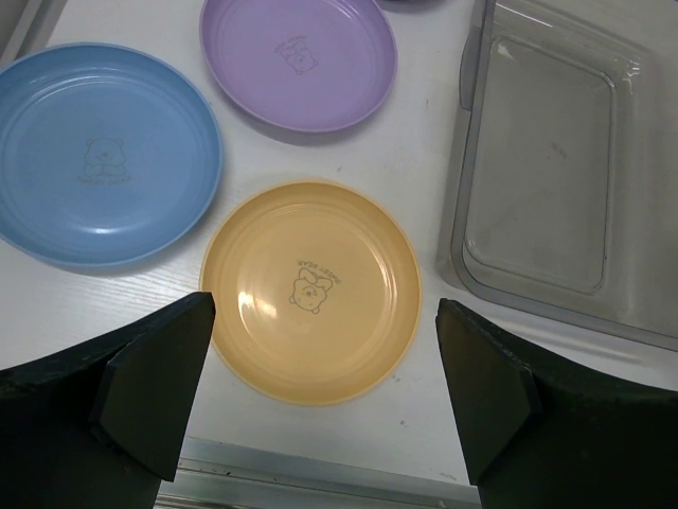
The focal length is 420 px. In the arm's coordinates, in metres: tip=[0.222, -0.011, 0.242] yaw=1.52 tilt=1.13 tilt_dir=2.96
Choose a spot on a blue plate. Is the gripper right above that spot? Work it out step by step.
Blue plate: at (111, 153)
Spot straight below the gripper: (265, 334)
Gap right in the image: about -0.142 m
Gap up in the image: about 0.153 m
Image right, in the arm's axes = (cos(yaw), sin(yaw)) = (cos(1.52), sin(1.52)) = (0.051, 0.999)
Image up, in the arm's axes = (-sin(yaw), cos(yaw)) = (-0.999, 0.051)
Move = gap right * image right + gap up * image up = -0.142 * (0.051, 0.999) + 0.153 * (-0.999, 0.051) = (-0.160, -0.134) m
New position = tip + move = (0.222, -0.011) + (-0.160, -0.134) = (0.062, -0.145) m
Length of the move = sqrt((-0.160)^2 + (-0.134)^2) = 0.209 m
Lined up (within 0.02 m)? 0.209 >= 0.02, so no
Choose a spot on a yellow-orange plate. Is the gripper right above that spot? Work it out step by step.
Yellow-orange plate: at (311, 273)
Spot straight below the gripper: (265, 334)
Gap right in the image: about 0.040 m
Gap up in the image: about 0.057 m
Image right, in the arm's axes = (cos(yaw), sin(yaw)) = (cos(1.52), sin(1.52)) = (0.051, 0.999)
Image up, in the arm's axes = (-sin(yaw), cos(yaw)) = (-0.999, 0.051)
Move = gap right * image right + gap up * image up = 0.040 * (0.051, 0.999) + 0.057 * (-0.999, 0.051) = (-0.055, 0.043) m
New position = tip + move = (0.222, -0.011) + (-0.055, 0.043) = (0.167, 0.032) m
Length of the move = sqrt((-0.055)^2 + 0.043^2) = 0.070 m
Lined up (within 0.02 m)? 0.070 >= 0.02, so no
